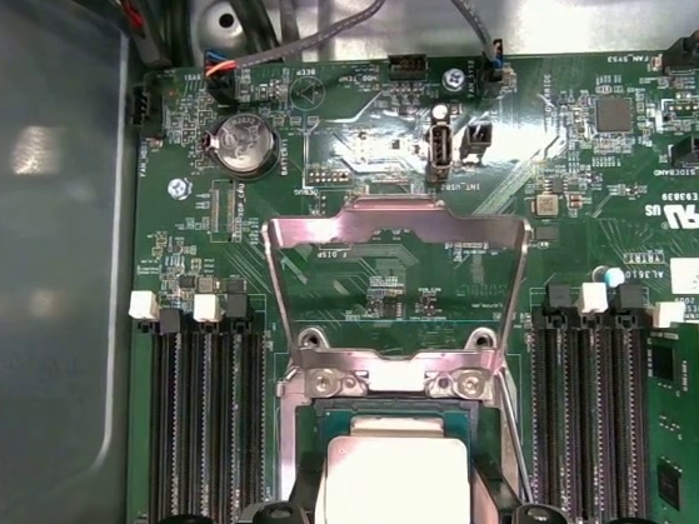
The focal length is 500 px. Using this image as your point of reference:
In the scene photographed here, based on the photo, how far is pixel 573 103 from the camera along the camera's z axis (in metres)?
0.161

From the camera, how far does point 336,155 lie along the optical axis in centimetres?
16.9

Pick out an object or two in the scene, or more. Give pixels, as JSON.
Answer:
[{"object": "cpu cover", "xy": [392, 225]}]

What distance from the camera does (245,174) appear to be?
16.8 centimetres

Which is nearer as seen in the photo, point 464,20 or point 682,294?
point 682,294

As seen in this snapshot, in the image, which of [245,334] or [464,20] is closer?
[245,334]

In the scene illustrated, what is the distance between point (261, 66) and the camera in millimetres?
174

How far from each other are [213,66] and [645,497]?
0.616 feet

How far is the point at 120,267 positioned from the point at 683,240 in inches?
7.28

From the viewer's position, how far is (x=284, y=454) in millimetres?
160

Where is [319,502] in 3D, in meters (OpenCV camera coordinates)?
(-0.008, 0.062, 0.127)

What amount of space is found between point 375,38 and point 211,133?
0.234ft

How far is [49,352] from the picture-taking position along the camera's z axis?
138mm

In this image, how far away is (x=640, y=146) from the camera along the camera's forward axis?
157 mm

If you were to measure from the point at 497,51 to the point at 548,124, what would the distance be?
0.103ft

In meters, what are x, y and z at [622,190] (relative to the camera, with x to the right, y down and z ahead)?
(0.089, -0.023, 0.157)

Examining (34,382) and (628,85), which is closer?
(34,382)

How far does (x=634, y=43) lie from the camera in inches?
6.84
